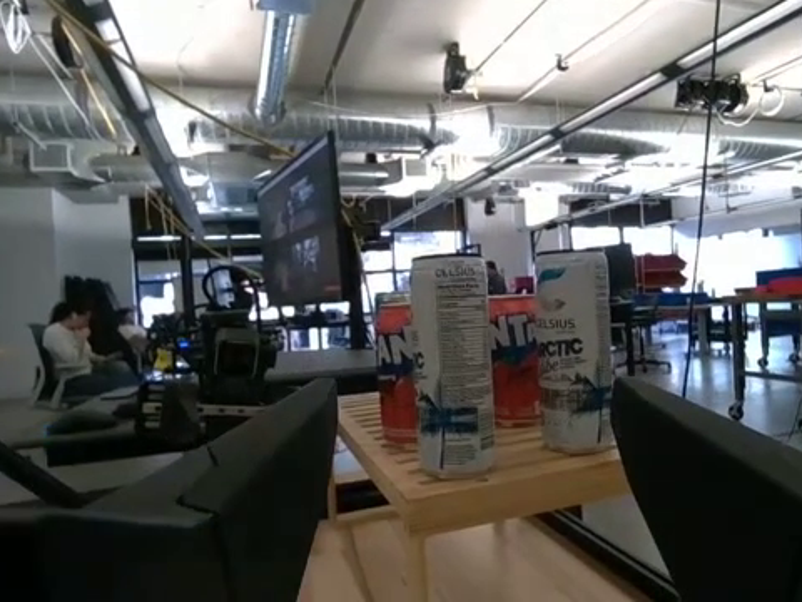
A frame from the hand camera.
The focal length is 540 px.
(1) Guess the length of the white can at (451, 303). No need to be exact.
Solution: 15 cm
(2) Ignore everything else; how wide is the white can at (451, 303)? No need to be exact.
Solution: 5 cm
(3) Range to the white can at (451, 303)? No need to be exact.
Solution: 37 cm
